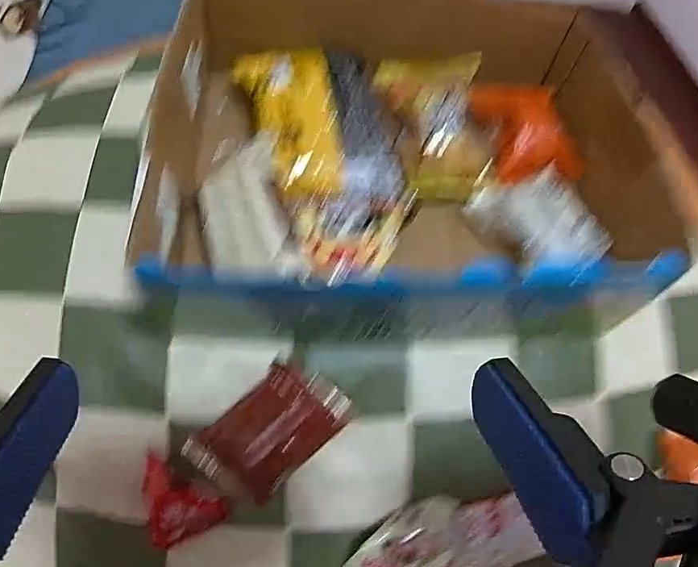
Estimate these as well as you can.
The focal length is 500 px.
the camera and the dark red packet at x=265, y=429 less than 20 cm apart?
No
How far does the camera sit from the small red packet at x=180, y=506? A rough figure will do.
About 26 cm
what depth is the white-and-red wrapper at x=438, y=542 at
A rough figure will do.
About 30 cm
